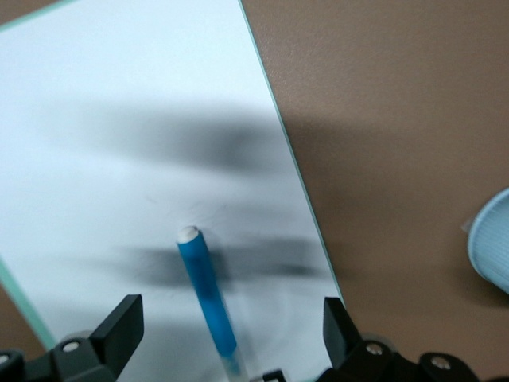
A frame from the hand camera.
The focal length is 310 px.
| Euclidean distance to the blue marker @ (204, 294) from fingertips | 5.3 centimeters |
